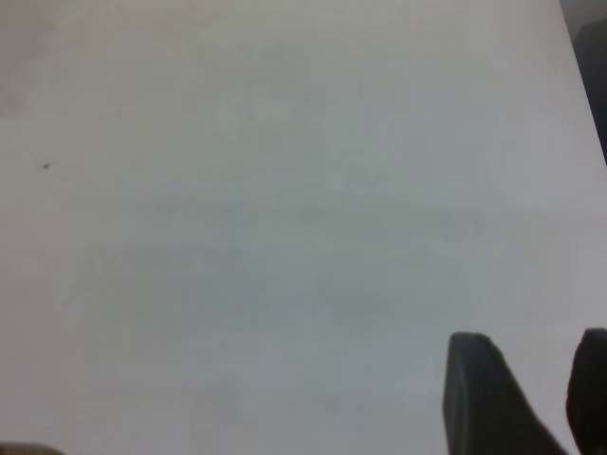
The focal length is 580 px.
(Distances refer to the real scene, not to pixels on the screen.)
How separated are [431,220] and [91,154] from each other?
0.32 metres

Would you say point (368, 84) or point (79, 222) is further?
point (368, 84)

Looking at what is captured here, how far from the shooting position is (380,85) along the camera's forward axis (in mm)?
582

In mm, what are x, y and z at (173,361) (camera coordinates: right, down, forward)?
(-95, 98, 439)

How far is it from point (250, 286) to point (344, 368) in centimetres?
10.0

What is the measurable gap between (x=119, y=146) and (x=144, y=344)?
20.0 cm

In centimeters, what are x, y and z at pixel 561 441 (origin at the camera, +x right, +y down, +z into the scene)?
(18.5, 14.7, 40.8)

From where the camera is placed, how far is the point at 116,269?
0.48 metres

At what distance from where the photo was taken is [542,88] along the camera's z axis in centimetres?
57.7

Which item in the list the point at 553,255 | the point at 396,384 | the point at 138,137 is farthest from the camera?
the point at 138,137

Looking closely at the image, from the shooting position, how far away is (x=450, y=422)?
0.12 metres

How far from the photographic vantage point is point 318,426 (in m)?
0.41

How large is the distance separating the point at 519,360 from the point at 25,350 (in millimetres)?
375

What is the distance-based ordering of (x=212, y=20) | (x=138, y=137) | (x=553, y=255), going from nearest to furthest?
1. (x=553, y=255)
2. (x=138, y=137)
3. (x=212, y=20)

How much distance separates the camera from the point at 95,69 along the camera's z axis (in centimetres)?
59.5

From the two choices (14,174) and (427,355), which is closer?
(427,355)

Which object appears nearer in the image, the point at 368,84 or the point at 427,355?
the point at 427,355

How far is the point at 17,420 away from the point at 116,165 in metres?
0.23

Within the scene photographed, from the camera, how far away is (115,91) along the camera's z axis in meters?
0.58

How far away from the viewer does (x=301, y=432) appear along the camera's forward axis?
1.352ft

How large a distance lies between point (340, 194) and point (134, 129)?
0.21 metres

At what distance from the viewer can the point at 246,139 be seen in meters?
0.55

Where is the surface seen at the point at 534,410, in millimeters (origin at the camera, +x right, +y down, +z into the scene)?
(170, 129, 419)
